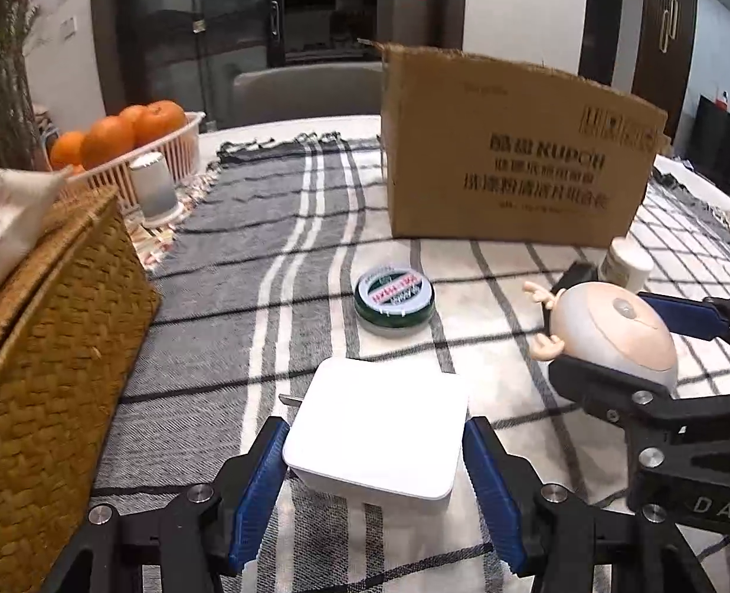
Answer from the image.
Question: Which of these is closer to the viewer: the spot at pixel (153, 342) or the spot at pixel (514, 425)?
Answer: the spot at pixel (514, 425)

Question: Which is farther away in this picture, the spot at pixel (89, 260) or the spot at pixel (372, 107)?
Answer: the spot at pixel (372, 107)

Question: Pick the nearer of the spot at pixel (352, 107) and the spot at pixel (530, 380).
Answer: the spot at pixel (530, 380)

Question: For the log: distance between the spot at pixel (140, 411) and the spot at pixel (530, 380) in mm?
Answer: around 223 millimeters

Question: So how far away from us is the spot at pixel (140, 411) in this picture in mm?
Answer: around 170 millimeters

